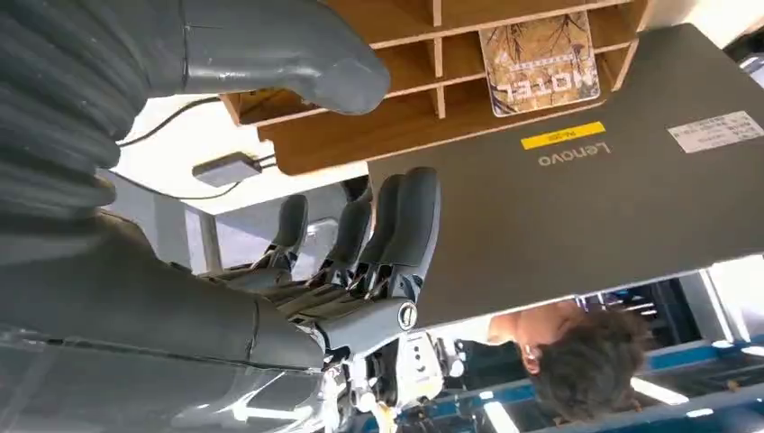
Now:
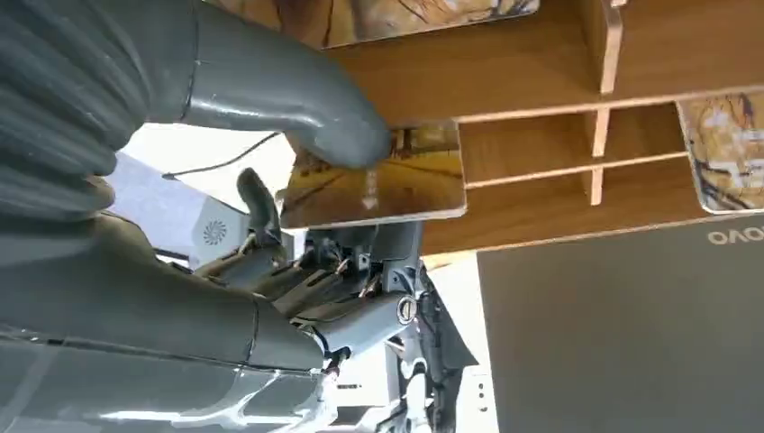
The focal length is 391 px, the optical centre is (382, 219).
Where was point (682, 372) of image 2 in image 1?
[524, 256]
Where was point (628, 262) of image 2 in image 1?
[487, 185]
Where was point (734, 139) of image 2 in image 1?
[510, 70]
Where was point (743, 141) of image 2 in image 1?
[514, 71]
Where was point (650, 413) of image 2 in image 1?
[504, 288]
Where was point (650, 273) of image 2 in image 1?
[502, 192]
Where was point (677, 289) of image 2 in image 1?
[521, 200]
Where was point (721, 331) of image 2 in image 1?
[548, 225]
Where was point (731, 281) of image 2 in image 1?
[554, 190]
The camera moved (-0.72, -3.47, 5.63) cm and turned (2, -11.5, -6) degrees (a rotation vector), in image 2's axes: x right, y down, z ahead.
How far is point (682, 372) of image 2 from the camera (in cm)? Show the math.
Match in image 1: (524, 256)
Lens distortion: small
Corrected for the turn = (524, 256) rotated by (-2, 11.5, 6) degrees = (616, 295)
Disparity in y = 295 - 372 = -77 px
Pixels from centre = 295 - 219 = 76 px
Depth = (focal length * move down - pixels from centre * move ahead) / disparity = (391 * (-3.47) - 76 * 5.63) / (-77) = (-1356.77 - 427.88) / (-77) = -1784.65 / (-77) = 23.2 cm
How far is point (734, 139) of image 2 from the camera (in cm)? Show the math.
Match in image 1: (510, 70)
Lens distortion: small
Corrected for the turn = (510, 70) rotated by (-2, 11.5, 6) degrees = (618, 92)
Disparity in x = 618 - 734 = -116 px
Pixels from centre = 618 - 382 = 236 px
Depth = (focal length * move right - pixels from centre * move ahead) / disparity = (391 * (-0.72) - 236 * 5.63) / (-116) = (-281.52 - 1328.68) / (-116) = -1610.2 / (-116) = 13.9 cm
